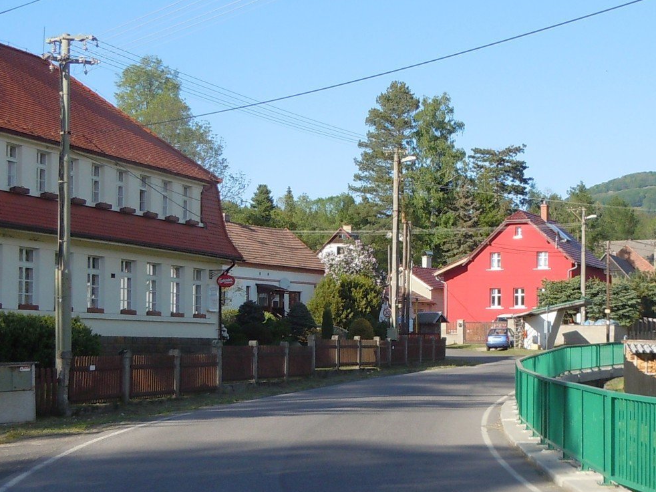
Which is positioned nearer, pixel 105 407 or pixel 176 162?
pixel 105 407

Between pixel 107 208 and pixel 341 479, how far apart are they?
25.6 metres

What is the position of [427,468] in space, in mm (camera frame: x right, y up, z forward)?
(1314, -2954, 14766)

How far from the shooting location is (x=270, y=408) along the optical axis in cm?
2565

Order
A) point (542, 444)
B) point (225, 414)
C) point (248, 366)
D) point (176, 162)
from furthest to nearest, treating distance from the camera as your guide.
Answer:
point (176, 162)
point (248, 366)
point (225, 414)
point (542, 444)

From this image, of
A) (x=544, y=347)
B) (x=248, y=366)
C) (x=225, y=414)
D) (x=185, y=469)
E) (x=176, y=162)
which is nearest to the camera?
(x=185, y=469)

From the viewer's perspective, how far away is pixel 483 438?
1922cm

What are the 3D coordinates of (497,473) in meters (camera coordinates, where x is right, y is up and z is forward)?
(2.22, -2.99, 14.58)

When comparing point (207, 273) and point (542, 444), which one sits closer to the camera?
point (542, 444)

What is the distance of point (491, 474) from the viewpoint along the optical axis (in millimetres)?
14423

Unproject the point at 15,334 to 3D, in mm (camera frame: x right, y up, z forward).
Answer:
(-6904, -1970, 25253)

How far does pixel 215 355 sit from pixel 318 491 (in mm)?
20390

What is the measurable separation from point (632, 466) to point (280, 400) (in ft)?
56.5

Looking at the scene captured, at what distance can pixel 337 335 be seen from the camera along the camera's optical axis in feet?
173

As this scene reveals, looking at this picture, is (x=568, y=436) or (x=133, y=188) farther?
(x=133, y=188)

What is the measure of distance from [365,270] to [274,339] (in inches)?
1131

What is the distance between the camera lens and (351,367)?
4544cm

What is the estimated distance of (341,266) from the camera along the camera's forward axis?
75137 millimetres

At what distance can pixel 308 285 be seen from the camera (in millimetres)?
71008

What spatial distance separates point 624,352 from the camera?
3492 centimetres

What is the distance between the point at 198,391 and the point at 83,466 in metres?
15.7

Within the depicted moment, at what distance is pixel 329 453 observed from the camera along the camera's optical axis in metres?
16.1

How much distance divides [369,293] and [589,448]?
4352 centimetres
